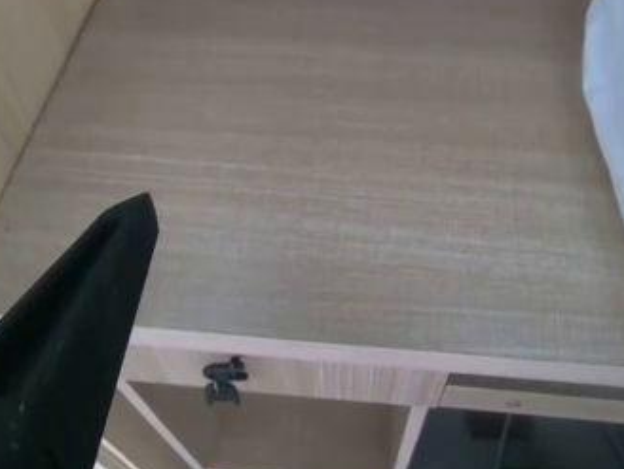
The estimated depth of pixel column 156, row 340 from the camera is 14.7 in.
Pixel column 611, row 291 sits 14.5 in from the camera.
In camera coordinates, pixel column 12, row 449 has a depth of 3.0 in.
